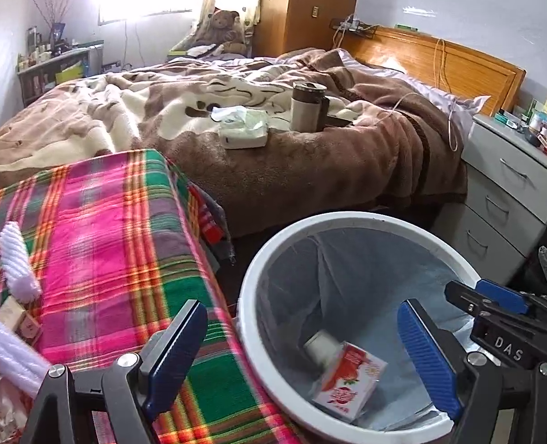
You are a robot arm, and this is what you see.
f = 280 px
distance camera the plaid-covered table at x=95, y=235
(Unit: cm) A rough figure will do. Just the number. 24
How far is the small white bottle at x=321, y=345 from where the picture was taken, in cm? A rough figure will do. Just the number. 31
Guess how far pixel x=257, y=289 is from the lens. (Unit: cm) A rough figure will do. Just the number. 21
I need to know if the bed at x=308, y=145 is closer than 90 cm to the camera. Yes.
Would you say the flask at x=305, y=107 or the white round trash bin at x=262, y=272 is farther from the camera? flask
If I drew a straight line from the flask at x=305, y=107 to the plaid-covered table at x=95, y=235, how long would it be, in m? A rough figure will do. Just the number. 0.54
